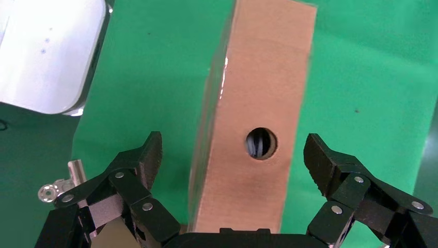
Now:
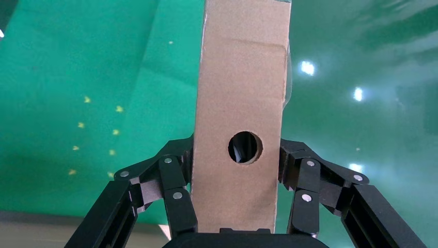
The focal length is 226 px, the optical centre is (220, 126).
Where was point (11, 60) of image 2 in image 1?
[118, 22]
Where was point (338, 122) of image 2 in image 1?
out of view
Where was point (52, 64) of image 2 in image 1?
[161, 23]
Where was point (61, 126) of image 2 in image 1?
[175, 106]
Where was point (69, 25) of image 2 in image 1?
out of view
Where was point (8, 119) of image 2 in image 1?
[119, 98]
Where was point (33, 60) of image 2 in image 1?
[140, 20]
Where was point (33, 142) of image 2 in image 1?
[145, 127]
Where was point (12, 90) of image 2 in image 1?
[121, 61]
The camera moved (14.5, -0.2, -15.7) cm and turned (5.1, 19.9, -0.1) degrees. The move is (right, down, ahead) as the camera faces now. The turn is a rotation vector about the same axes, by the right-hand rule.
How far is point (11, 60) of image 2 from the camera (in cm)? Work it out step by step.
In image 1: (118, 22)
Lens distortion: small
With the camera's turn undone = (118, 22) rotated by (-5.1, -19.9, 0.1) degrees = (8, 22)
Shift in y = 22 − 60 = -38 px
Pixels from centre = 22 − 126 = -104 px
Depth = (focal length × move down − pixels from centre × move ahead) / shift = (226 × (-0.2) − (-104) × (-15.7)) / (-38) = (-45.2 − 1632.8) / (-38) = -1678 / (-38) = 44.2 cm
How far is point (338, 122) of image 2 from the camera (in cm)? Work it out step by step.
In image 1: out of view, so can't triangulate
Depth by eye ≈ 76.9 cm
